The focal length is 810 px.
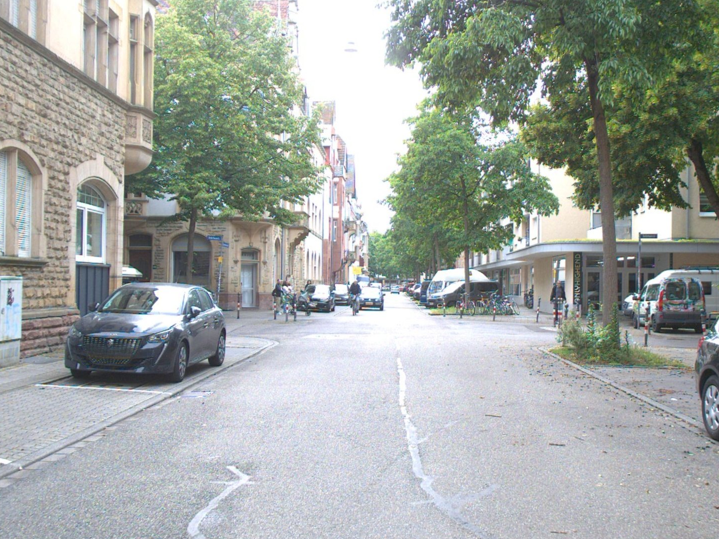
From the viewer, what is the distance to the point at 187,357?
1279 cm

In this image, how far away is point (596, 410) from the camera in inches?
385

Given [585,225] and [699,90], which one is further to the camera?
[585,225]

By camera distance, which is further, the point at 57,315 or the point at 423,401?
the point at 57,315

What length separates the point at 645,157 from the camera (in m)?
24.5

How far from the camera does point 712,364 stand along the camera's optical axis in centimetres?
824

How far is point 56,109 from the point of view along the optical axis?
15615mm

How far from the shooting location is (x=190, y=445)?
769cm

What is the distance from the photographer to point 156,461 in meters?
6.96

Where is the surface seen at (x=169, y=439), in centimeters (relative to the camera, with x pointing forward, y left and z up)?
(796, 187, -160)

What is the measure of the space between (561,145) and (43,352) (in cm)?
2080

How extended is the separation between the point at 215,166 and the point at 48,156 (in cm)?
1651

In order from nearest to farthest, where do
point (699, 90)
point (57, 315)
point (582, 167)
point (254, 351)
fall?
point (57, 315)
point (254, 351)
point (699, 90)
point (582, 167)

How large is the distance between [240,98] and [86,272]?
13960 mm

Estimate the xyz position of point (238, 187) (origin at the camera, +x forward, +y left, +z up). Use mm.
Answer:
(33282, 4979, 3217)

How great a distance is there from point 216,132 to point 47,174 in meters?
15.8

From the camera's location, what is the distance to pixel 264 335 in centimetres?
2396

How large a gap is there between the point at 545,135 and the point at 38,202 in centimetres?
1894

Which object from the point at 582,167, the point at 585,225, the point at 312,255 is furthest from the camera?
the point at 312,255

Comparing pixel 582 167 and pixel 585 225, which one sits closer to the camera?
pixel 582 167

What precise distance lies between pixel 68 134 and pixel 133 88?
415cm

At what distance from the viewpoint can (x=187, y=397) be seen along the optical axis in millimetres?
11290

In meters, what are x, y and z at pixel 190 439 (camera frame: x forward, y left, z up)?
(7.98, 1.67, -1.60)
